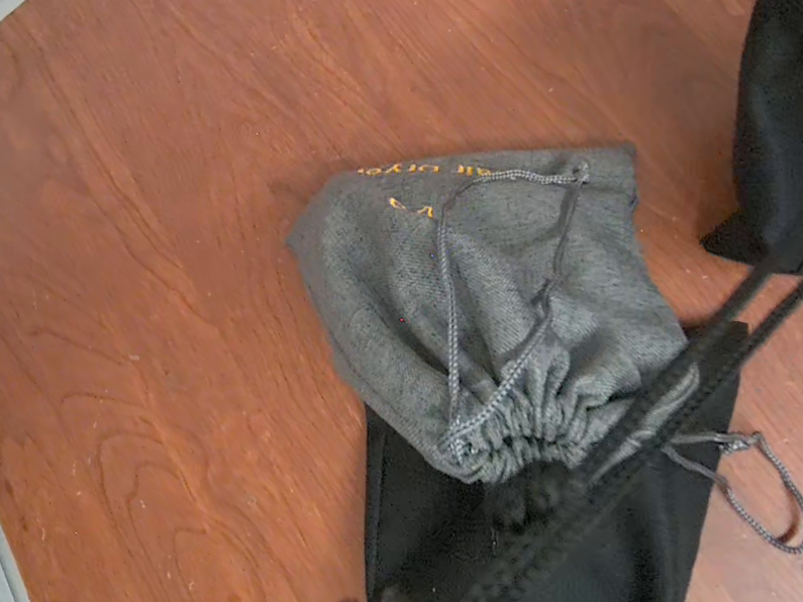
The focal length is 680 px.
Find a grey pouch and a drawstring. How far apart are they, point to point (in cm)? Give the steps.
Grey pouch: pixel (496, 314), depth ≈ 23.5 cm
Drawstring: pixel (463, 428), depth ≈ 22.4 cm
Offset in the image plane ≈ 3.6 cm
Depth offset = 23.5 - 22.4 = 1.1 cm
Total distance = √(offset in the image plane² + depth offset²) = √(3.6² + 1.1²) = 3.8 cm
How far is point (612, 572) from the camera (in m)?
0.292
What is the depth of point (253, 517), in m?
0.401
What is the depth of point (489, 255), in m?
0.251
